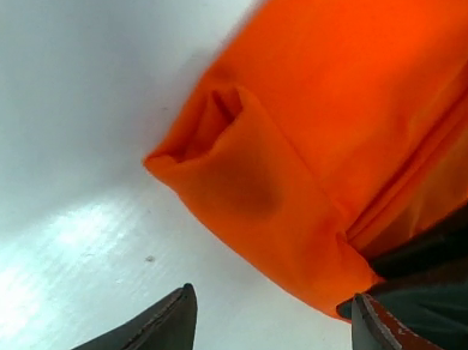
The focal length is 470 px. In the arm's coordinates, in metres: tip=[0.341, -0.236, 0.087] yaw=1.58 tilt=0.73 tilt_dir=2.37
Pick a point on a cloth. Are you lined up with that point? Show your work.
Cloth: at (388, 78)
Where the gripper would land if lowered straight down: (186, 227)
Offset right in the picture ≈ 0.105 m
Offset up in the picture ≈ 0.063 m
Picture right, in the arm's axes = (cos(yaw), sin(yaw)) = (cos(1.58), sin(1.58)) = (-0.009, 1.000)
Picture up, in the arm's axes = (-sin(yaw), cos(yaw)) = (-1.000, -0.009)
Move = offset right × picture right + offset up × picture up = 0.105 × (-0.009, 1.000) + 0.063 × (-1.000, -0.009) = (-0.064, 0.104) m
New position = tip + move = (0.341, -0.236) + (-0.064, 0.104) = (0.277, -0.132) m
Length of the move = √((-0.064)² + 0.104²) = 0.122 m
Lined up (within 0.02 m)? 0.122 ≥ 0.02, so no
